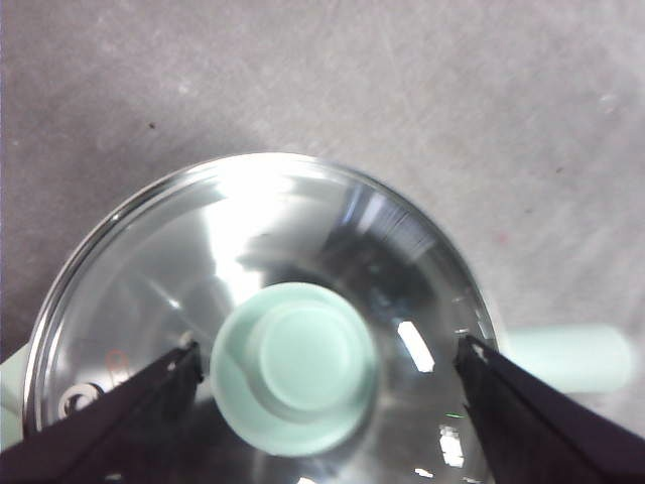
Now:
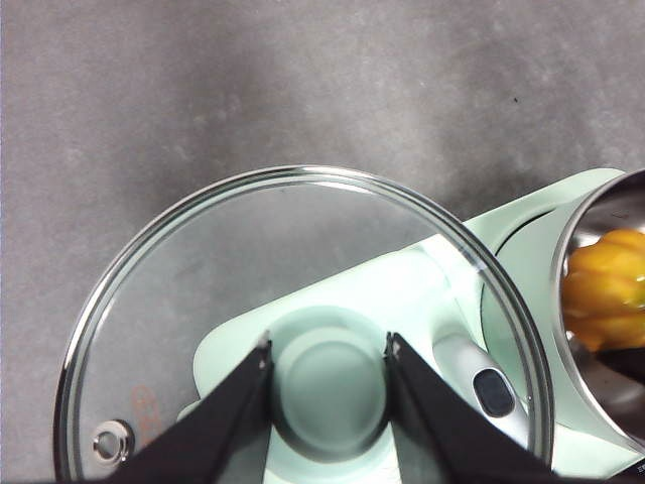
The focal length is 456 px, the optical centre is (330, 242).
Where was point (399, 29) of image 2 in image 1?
out of view
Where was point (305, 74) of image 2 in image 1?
out of view
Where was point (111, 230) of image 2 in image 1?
out of view
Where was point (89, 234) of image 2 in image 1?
out of view
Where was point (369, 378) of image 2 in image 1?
moved
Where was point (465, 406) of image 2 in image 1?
on the gripper
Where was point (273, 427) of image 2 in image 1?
on the gripper
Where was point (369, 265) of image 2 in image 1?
out of view
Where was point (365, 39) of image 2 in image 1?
out of view
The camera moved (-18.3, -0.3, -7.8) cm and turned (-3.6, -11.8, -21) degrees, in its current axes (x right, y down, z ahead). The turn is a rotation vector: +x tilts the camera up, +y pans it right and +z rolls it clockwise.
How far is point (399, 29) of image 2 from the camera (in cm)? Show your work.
Same point in image 1: out of view, so can't triangulate
Depth ≈ 41.5 cm
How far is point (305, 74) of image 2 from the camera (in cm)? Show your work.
Same point in image 1: out of view, so can't triangulate
Depth ≈ 39.8 cm
